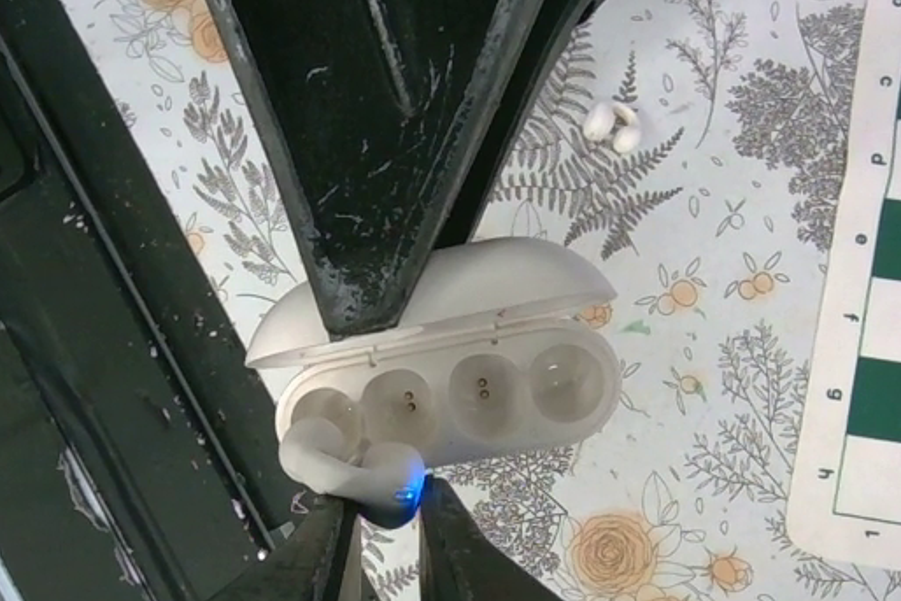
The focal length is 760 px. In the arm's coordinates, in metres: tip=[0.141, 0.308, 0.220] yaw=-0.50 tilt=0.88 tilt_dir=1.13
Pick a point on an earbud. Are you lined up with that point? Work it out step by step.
Earbud: pixel (383, 480)
Going straight down, the gripper lands at: (388, 490)
Error right in the image ≈ 0.000 m
Error up in the image ≈ 0.004 m
Image right, in the arm's axes = (cos(yaw), sin(yaw)) = (cos(-0.50), sin(-0.50)) = (0.878, -0.479)
Image up, in the arm's axes = (-sin(yaw), cos(yaw)) = (0.479, 0.878)
Move = error right · image right + error up · image up = 0.000 · (0.878, -0.479) + 0.004 · (0.479, 0.878) = (0.002, 0.004) m
New position = tip + move = (0.141, 0.308) + (0.002, 0.004) = (0.143, 0.312) m
Distance to move = √(0.002² + 0.004²) = 0.004 m
Lined up (within 0.02 m)? 0.004 < 0.02, so yes
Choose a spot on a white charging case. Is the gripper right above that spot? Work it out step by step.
White charging case: pixel (486, 381)
Going straight down, the gripper lands at: (388, 490)
Error right in the image ≈ 0.019 m
Error up in the image ≈ 0.021 m
Image right, in the arm's axes = (cos(yaw), sin(yaw)) = (cos(-0.50), sin(-0.50)) = (0.878, -0.479)
Image up, in the arm's axes = (-sin(yaw), cos(yaw)) = (0.479, 0.878)
Move = error right · image right + error up · image up = 0.019 · (0.878, -0.479) + 0.021 · (0.479, 0.878) = (0.027, 0.009) m
New position = tip + move = (0.141, 0.308) + (0.027, 0.009) = (0.168, 0.317) m
Distance to move = √(0.027² + 0.009²) = 0.028 m
Lined up (within 0.02 m)? 0.028 ≥ 0.02, so no
